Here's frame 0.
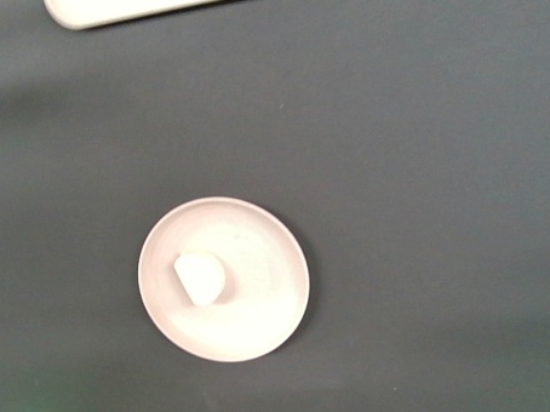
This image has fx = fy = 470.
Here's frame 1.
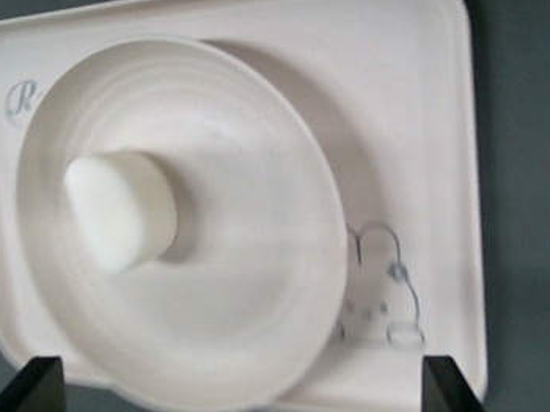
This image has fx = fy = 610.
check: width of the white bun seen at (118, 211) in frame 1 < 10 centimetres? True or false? True
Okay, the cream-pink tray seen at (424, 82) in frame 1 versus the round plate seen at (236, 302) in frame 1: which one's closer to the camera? The cream-pink tray
